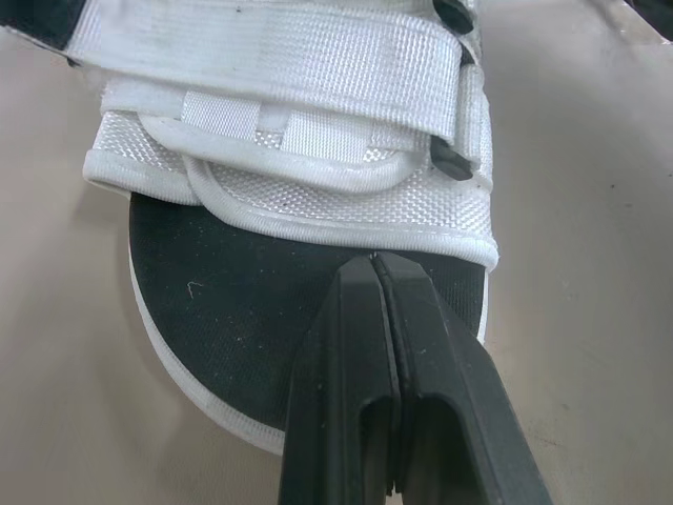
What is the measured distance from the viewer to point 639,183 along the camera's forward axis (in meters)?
0.138

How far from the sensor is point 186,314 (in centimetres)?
9.8

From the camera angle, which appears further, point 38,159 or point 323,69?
point 38,159

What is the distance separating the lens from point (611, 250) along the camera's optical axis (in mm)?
122

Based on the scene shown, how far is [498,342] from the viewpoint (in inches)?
4.09

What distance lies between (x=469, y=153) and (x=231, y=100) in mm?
60

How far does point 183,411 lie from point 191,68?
8.3 centimetres

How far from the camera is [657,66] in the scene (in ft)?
0.597

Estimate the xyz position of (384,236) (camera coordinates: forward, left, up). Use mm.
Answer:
(103, -11, 3)

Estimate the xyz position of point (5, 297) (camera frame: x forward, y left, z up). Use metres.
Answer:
(0.108, 0.089, -0.013)

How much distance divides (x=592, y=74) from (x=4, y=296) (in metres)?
0.228

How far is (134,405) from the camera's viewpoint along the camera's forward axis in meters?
0.093

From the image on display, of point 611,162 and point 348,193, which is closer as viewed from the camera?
point 348,193

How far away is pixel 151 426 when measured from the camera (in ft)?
0.298

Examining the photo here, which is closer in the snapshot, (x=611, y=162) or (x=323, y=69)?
(x=323, y=69)

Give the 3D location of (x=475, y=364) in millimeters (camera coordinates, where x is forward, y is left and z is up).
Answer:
(61, -20, -17)

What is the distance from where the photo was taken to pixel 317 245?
0.107 m

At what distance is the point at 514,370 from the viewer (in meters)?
0.100

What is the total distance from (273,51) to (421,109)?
0.128 ft

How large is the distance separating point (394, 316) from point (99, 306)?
0.271 feet

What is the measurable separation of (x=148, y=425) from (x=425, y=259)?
0.246 feet
